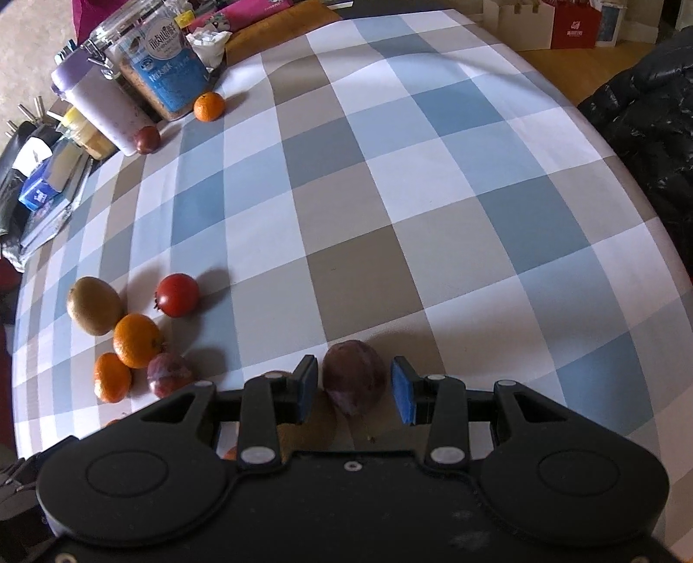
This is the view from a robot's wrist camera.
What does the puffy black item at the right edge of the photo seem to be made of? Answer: It seems to be made of shiny, quilted fabric.
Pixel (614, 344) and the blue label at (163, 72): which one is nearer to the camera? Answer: pixel (614, 344)
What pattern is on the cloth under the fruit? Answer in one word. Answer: Checkered
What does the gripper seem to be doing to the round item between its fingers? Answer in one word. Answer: Grasping
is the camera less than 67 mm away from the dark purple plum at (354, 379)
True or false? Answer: False.
